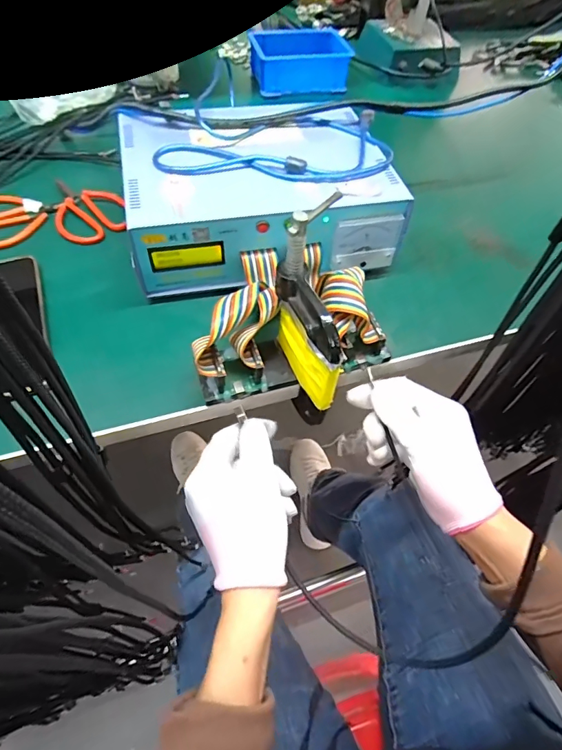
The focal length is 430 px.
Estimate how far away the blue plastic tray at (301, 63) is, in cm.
69.2
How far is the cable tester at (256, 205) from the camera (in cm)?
44.3
